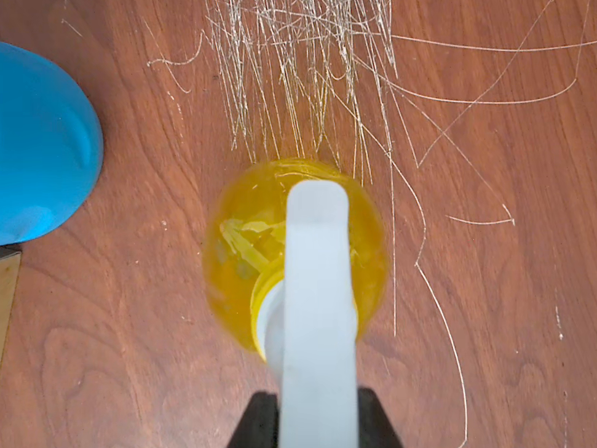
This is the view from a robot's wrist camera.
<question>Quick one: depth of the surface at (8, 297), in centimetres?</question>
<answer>About 25.3 centimetres from the camera.</answer>
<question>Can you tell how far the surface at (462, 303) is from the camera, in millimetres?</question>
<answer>Around 267 millimetres.</answer>
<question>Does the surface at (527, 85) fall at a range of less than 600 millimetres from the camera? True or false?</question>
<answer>True</answer>
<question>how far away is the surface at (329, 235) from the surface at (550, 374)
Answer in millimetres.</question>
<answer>I get 259 millimetres.</answer>
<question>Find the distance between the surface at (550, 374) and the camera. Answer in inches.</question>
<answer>Roughly 10.8 inches from the viewpoint.</answer>
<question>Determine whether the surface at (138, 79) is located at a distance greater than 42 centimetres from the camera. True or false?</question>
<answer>False</answer>
